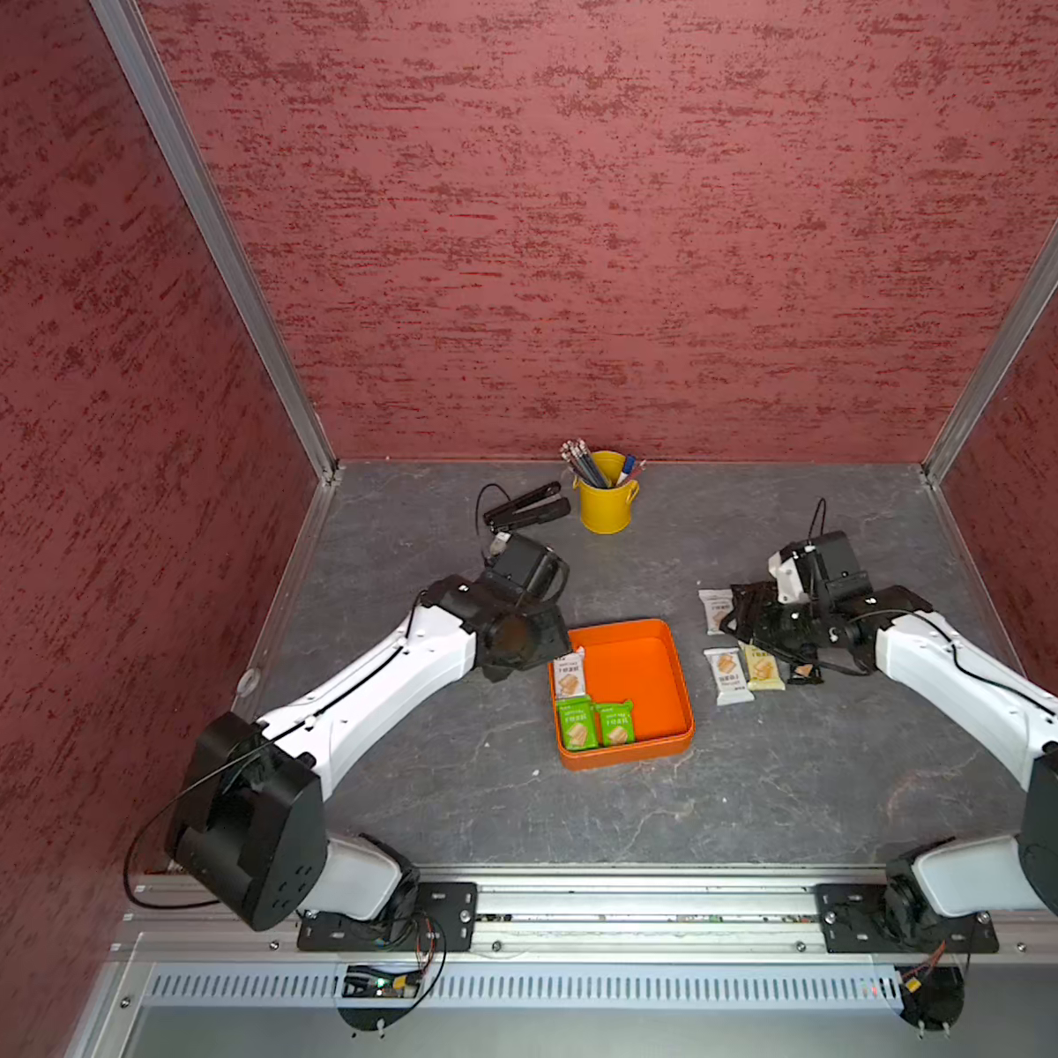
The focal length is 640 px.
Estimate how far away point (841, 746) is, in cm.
89.5
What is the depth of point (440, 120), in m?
0.80
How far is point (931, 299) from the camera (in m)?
1.00
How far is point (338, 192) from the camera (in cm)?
87.5
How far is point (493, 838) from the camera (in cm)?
81.5
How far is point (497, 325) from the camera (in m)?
1.03
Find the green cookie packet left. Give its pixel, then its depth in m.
(577, 713), 0.883 m
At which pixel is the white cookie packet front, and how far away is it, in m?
(726, 671), 0.946 m
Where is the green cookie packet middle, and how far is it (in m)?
(617, 718), 0.898 m
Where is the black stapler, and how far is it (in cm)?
(547, 502), 114.9 cm
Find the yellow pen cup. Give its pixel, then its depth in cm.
(604, 510), 109.3 cm
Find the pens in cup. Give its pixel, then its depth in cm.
(575, 451), 101.6 cm
